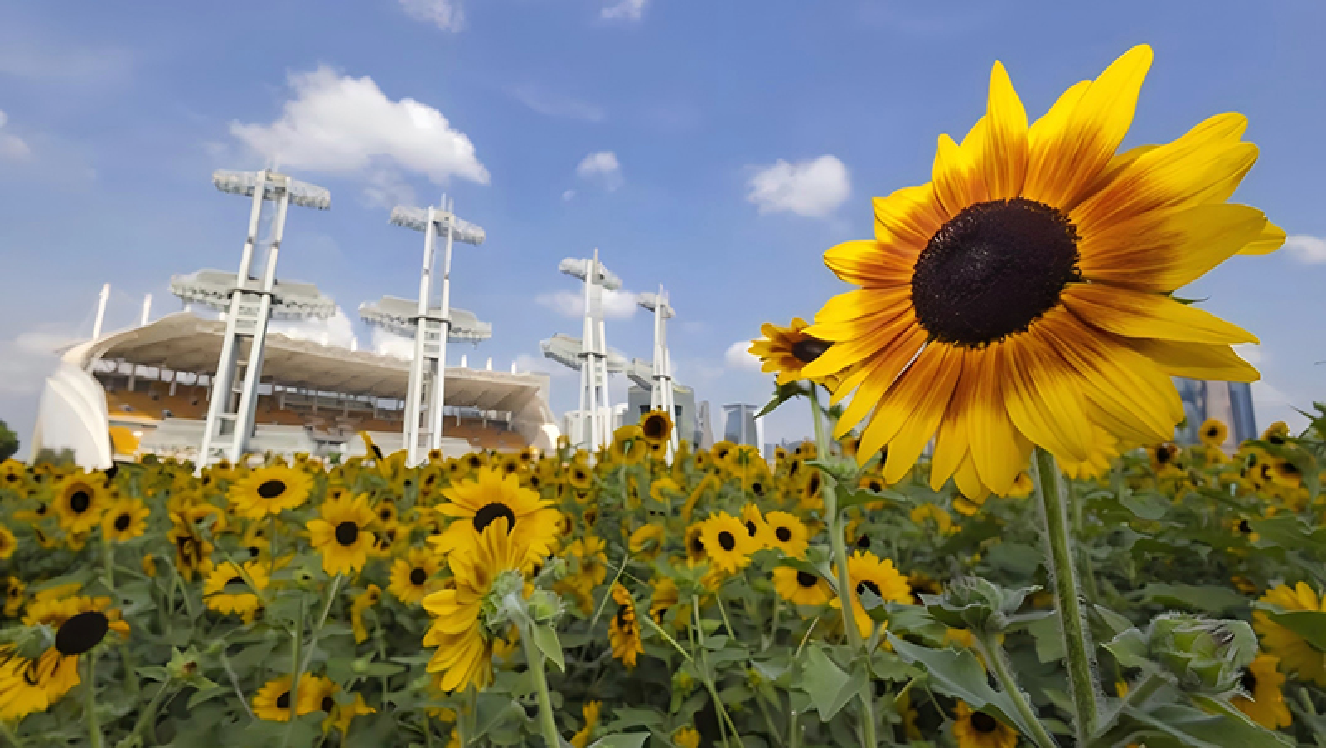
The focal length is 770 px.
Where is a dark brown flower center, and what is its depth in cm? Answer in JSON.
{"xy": [993, 271], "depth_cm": 21.2}
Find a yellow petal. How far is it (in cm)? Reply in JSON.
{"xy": [1149, 315], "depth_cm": 19.7}
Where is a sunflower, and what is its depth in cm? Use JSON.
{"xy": [1038, 289], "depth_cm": 21.2}
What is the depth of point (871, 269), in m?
0.252
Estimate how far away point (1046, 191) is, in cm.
22.1
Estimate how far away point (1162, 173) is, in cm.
20.3
